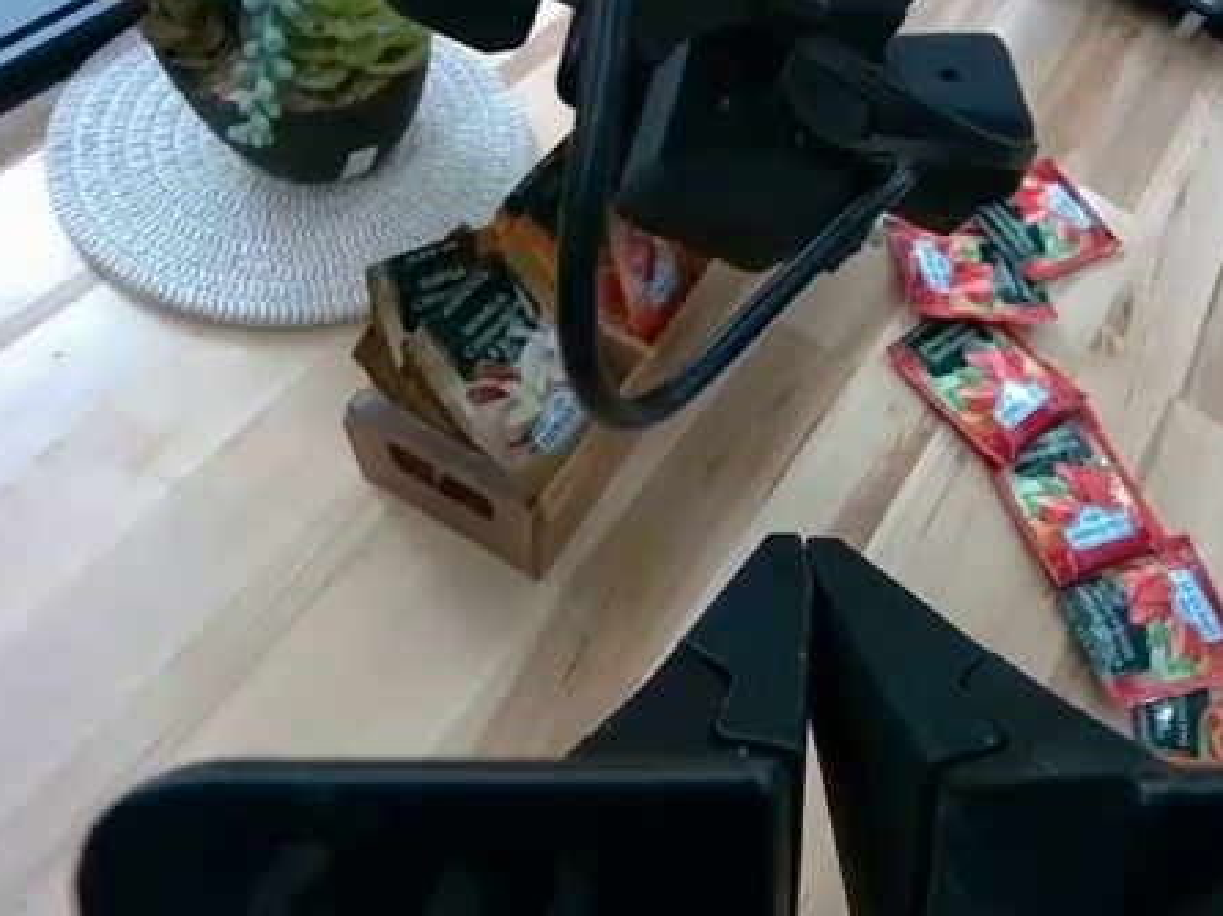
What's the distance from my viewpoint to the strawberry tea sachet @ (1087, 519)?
About 37.9 cm.

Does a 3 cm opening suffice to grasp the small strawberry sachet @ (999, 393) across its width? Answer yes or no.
No.

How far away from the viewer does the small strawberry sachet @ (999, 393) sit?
About 40.1 cm.

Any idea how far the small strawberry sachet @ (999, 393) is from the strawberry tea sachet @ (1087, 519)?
About 6.7 cm.

